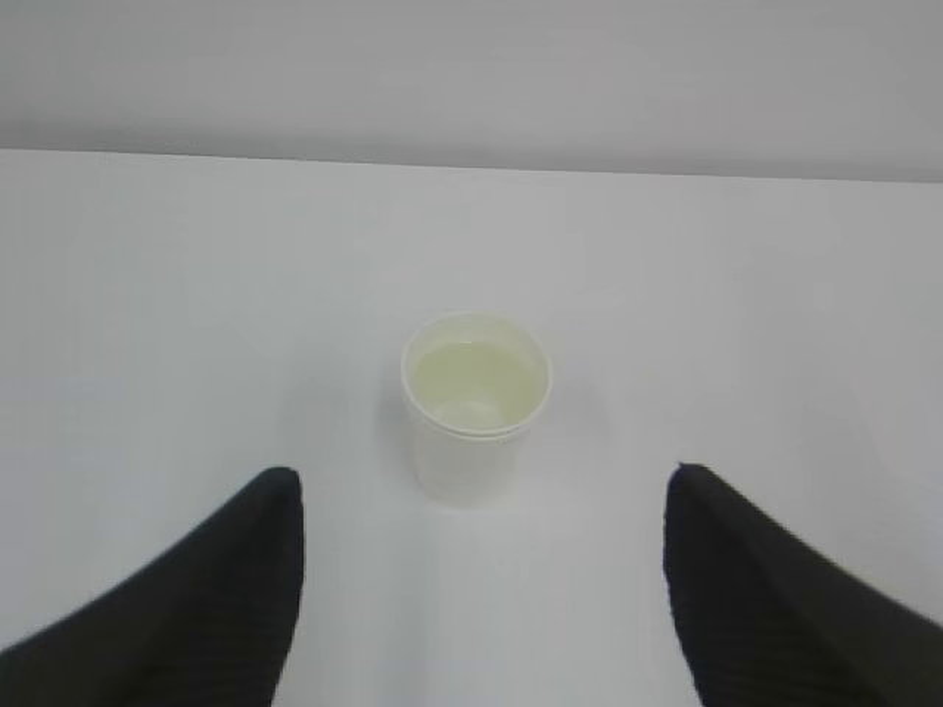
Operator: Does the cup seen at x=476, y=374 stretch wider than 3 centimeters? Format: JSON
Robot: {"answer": true}
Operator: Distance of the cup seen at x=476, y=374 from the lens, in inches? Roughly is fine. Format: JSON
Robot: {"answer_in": 15}
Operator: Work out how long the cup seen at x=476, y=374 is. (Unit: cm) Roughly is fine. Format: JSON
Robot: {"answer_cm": 10}
